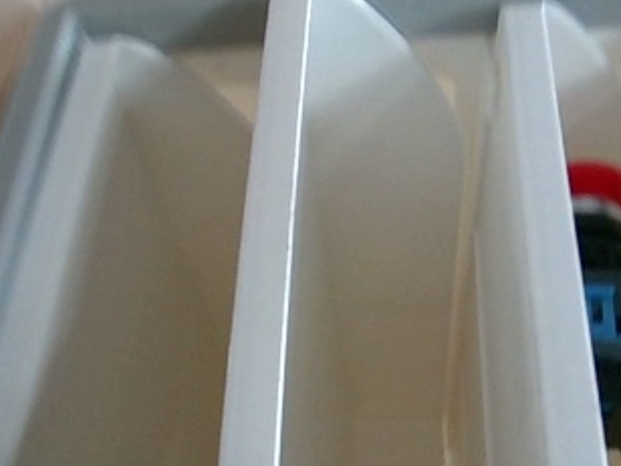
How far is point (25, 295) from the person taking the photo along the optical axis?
0.671 feet

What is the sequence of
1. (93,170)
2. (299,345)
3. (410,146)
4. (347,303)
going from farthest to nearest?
(347,303)
(410,146)
(93,170)
(299,345)

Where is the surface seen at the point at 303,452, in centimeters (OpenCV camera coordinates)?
(-0.2, 5.7, 19.9)

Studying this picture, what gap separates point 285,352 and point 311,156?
0.09 m

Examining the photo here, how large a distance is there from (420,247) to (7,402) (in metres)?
0.16

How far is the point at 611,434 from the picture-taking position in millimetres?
189

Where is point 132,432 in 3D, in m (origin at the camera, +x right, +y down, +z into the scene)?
(-0.060, 0.067, 0.255)

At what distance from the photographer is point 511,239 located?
204 mm

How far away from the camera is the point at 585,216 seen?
0.22 meters

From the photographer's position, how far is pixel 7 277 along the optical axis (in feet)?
0.67

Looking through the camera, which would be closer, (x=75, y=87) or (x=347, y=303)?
(x=75, y=87)

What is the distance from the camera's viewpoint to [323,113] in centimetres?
23.8

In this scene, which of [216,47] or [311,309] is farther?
[216,47]

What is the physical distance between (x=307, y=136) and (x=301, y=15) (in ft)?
0.12

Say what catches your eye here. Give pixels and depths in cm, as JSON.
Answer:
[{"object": "red-capped button", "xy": [605, 194], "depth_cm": 22.4}]

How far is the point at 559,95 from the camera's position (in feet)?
0.84

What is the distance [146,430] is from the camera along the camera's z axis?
0.27 meters

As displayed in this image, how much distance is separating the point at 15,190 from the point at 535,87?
14.5cm
